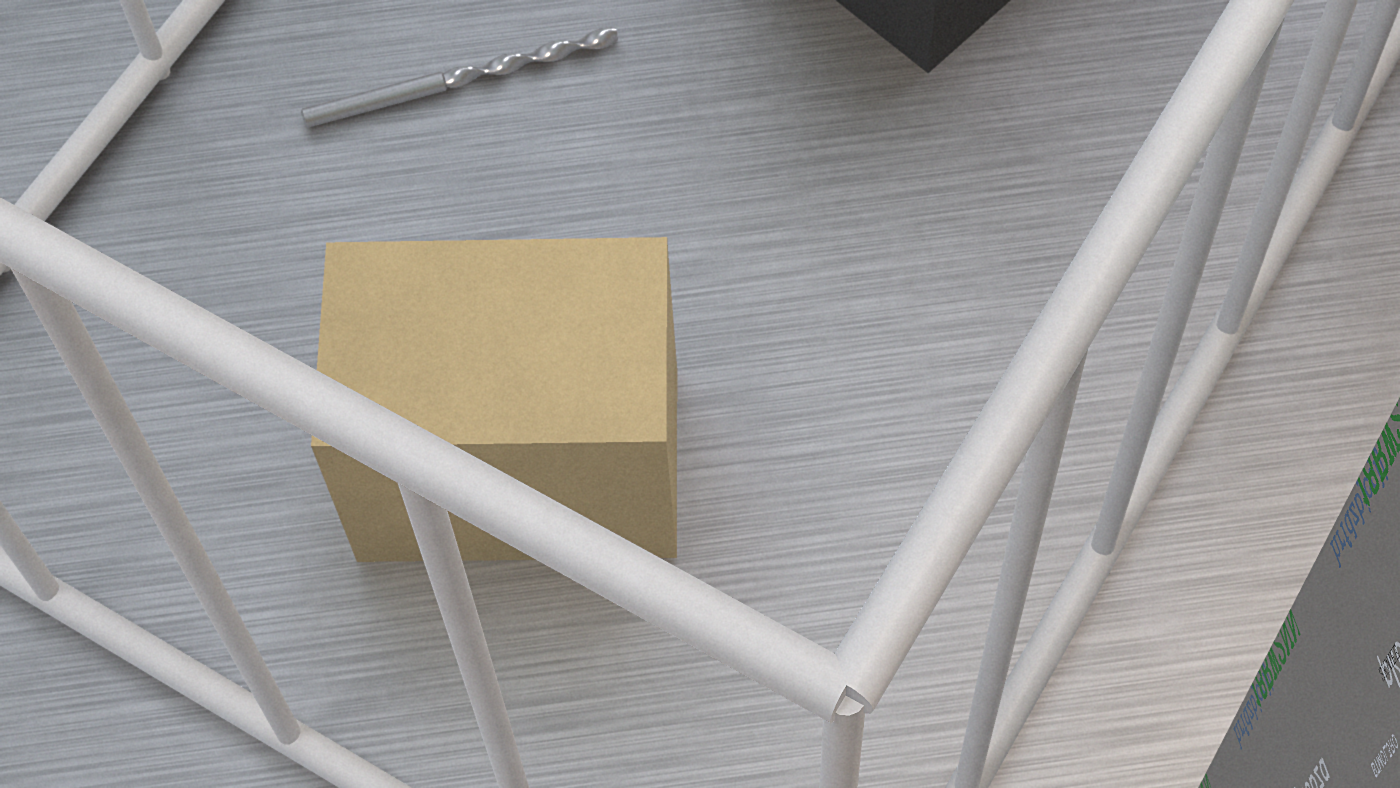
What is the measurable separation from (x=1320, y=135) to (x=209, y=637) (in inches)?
8.03

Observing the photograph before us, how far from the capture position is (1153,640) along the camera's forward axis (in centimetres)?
38.6

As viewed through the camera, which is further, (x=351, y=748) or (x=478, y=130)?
(x=478, y=130)

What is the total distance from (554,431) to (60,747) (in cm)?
9.7

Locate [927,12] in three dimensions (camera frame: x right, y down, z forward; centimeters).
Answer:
(3.9, -6.5, 41.9)

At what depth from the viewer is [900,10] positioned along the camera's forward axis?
1.398ft

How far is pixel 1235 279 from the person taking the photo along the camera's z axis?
1.274 ft

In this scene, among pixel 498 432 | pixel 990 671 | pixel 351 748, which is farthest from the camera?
pixel 351 748

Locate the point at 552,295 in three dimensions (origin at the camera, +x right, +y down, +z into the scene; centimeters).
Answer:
(-2.2, -1.5, 36.6)

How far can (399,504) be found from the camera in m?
0.38

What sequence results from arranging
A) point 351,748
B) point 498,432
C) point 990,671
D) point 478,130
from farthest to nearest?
1. point 478,130
2. point 351,748
3. point 498,432
4. point 990,671

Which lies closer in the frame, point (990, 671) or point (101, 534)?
point (990, 671)

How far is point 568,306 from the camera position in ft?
1.20

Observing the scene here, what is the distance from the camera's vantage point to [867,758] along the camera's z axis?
0.38 m

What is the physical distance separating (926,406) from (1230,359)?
0.168 ft

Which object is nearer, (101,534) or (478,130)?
(101,534)

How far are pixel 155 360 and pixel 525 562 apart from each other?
2.90 inches

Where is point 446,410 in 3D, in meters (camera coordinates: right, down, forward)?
(-0.037, 0.002, 0.358)

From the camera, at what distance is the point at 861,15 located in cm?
43.8

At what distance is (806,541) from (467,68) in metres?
0.11

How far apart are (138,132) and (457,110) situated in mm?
56

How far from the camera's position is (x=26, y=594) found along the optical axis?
389mm

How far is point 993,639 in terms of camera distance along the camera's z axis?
0.31m
